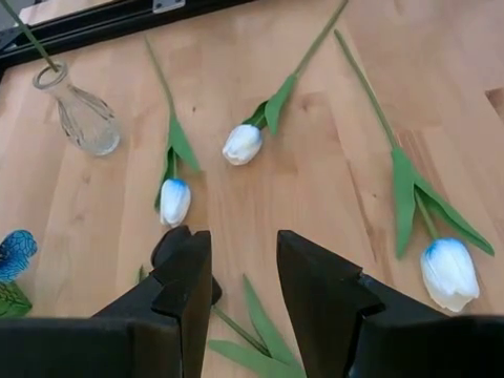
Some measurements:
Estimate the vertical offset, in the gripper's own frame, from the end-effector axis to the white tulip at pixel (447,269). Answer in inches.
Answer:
down: 3.0 in
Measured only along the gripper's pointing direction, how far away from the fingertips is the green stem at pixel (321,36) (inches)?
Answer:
14.9 in
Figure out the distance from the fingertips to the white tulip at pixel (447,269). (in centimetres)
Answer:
20.5 cm
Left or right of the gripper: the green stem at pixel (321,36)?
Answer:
right
